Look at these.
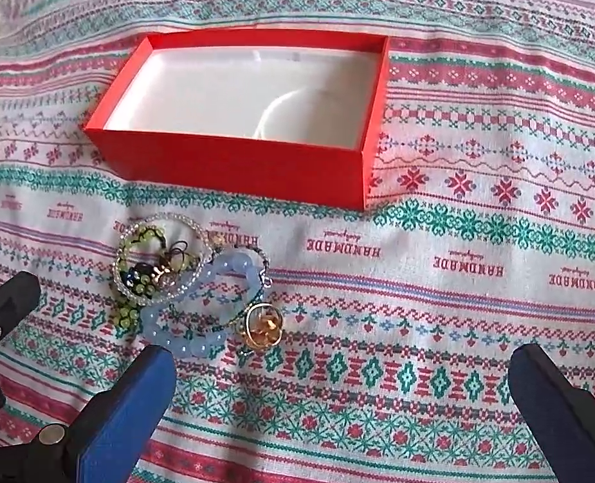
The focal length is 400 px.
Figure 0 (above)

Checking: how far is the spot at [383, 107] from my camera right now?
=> 9.5 in
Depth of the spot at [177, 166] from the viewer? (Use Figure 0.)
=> 9.3 in
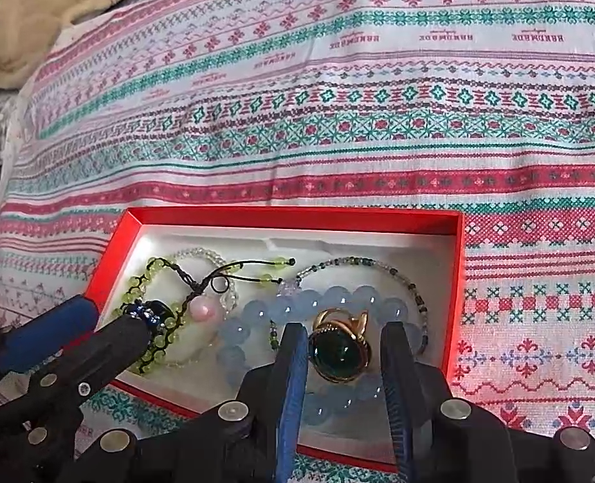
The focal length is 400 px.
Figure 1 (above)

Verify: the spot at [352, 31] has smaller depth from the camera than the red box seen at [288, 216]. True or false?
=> false
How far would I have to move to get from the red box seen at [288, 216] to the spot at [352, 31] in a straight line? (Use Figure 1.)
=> 7.8 in
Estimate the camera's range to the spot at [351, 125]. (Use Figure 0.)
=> 8.3 in
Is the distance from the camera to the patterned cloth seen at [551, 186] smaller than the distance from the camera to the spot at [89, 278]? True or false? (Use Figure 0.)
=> true
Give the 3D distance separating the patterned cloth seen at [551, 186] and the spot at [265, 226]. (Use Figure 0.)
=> 7.1 in
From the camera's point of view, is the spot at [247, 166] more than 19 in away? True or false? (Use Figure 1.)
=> false
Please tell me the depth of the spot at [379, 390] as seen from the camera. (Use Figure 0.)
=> 7.2 in
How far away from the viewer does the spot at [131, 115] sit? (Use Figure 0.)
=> 9.7 in
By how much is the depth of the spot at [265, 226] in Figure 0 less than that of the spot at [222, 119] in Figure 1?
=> 2.0 in
